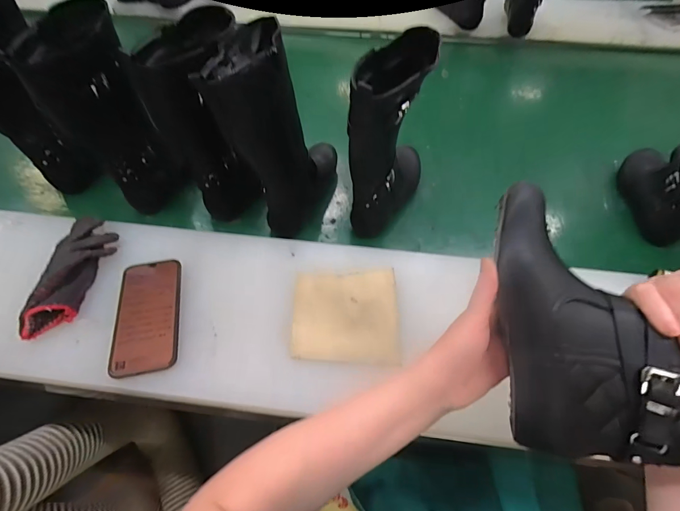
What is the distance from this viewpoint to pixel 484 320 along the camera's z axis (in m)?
0.294

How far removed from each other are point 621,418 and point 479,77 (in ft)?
3.171

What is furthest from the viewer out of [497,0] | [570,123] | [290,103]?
[497,0]

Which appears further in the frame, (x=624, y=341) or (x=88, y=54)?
(x=88, y=54)

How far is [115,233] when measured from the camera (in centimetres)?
55.0

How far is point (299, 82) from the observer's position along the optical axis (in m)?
1.069

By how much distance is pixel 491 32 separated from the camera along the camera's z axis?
1085 mm

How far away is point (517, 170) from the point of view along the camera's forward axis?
0.735m

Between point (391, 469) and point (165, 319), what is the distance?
0.367 metres

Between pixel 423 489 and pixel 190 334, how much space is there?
0.373 m

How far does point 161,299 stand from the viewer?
0.478 metres

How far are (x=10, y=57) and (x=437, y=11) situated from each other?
105.3cm

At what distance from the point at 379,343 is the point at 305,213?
0.859 ft

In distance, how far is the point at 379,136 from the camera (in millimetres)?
483

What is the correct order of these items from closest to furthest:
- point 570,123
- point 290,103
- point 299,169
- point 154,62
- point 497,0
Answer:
point 154,62 < point 290,103 < point 299,169 < point 570,123 < point 497,0

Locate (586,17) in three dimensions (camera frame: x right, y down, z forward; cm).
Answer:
(72.8, -70.2, 105.4)

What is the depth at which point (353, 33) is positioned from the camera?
107.4cm

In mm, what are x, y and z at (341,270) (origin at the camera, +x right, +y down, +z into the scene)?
(2, 22, 515)

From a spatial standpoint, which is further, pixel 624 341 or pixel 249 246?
pixel 249 246

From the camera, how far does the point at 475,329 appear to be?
0.970 feet

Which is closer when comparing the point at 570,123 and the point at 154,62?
the point at 154,62

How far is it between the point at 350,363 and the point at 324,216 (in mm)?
311

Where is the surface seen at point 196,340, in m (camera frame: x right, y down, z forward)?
(-0.180, 0.106, 0.452)
